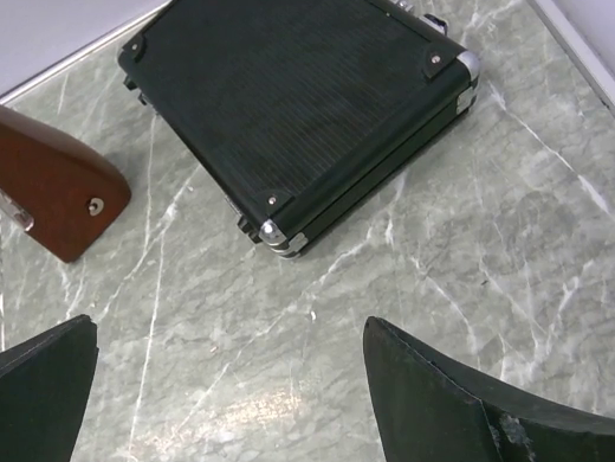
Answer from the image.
Someone sees this photo reflected in a mirror. Which half, right or left, should they look at to find the polished wood metronome? Return JSON. Answer: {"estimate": "right"}
If the gripper moved sideways into the polished wood metronome, which side of the gripper, left or right, would trail behind the contact, as the camera sees it? Return JSON. Answer: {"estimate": "right"}
